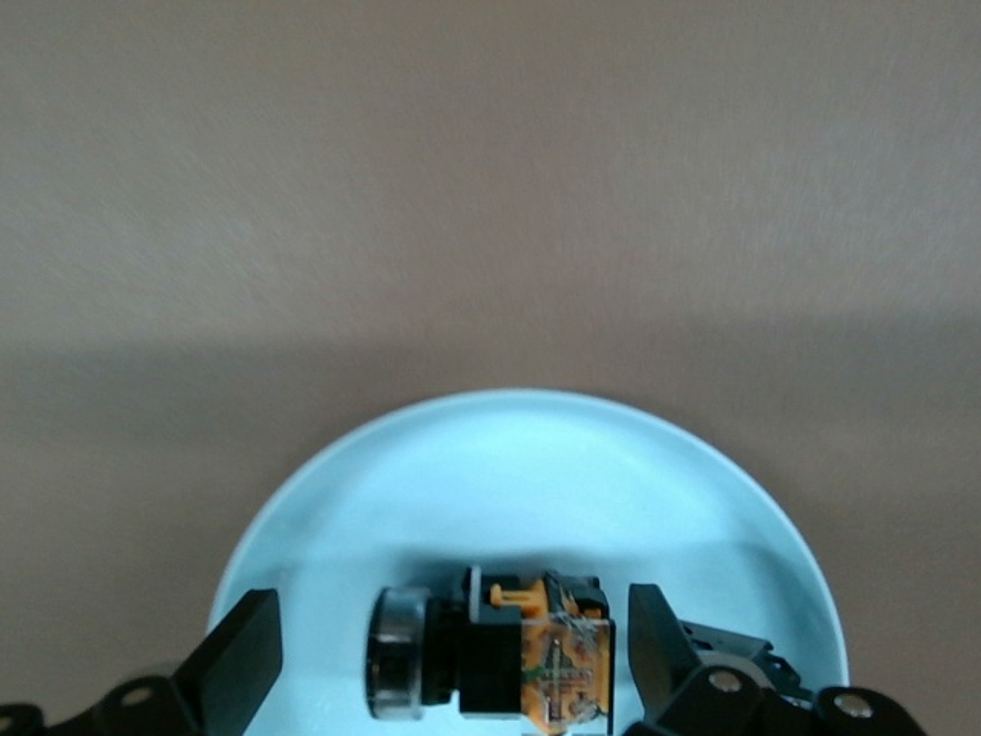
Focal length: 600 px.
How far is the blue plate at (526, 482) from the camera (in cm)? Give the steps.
Actual span ≈ 16.2 cm
Edge pixels: (215, 604), (787, 519)
Span in the image = √((787 - 215)² + (604 - 519)²) = 578 px
Depth = focal length · actual span / span in the image = 600 · 16.2 / 578 = 16.8 cm
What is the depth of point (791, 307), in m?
0.17
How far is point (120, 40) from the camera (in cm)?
17.2
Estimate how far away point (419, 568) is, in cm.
18.3
